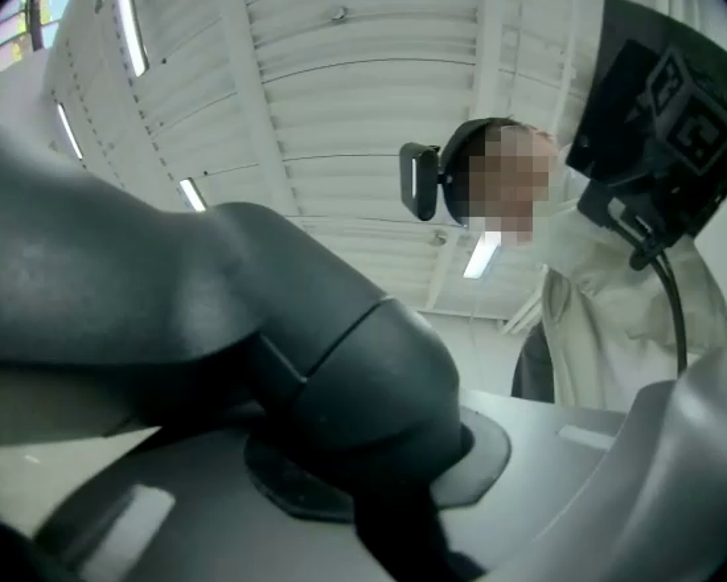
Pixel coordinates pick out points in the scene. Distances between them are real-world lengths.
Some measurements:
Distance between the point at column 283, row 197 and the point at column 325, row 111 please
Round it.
94 cm
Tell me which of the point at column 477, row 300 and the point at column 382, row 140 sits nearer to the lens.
the point at column 382, row 140
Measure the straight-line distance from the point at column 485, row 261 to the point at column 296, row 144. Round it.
205 cm
